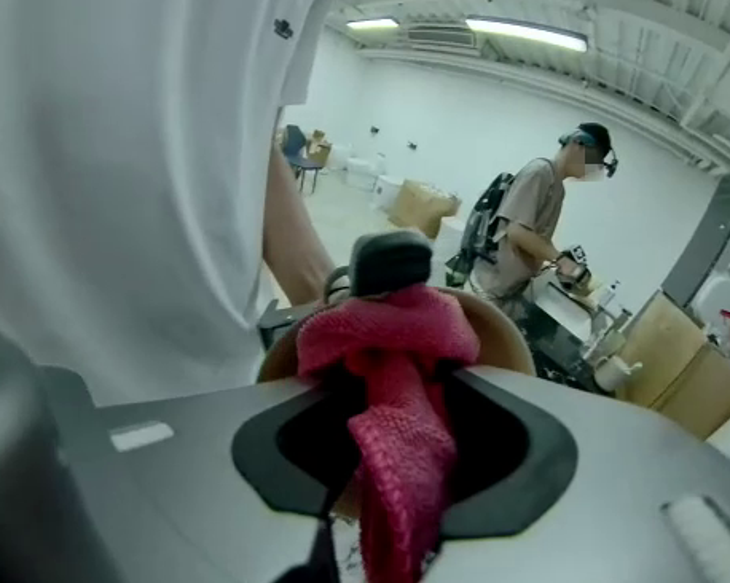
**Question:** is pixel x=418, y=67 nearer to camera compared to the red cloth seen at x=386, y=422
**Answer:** no

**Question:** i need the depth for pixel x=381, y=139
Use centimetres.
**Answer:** 379.7 cm

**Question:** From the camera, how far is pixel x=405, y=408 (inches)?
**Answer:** 3.3 in

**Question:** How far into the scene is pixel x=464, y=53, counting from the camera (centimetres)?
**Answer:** 213.2 cm

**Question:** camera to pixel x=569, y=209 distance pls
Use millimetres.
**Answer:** 2104 mm

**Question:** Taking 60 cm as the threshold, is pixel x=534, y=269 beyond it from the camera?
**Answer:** yes

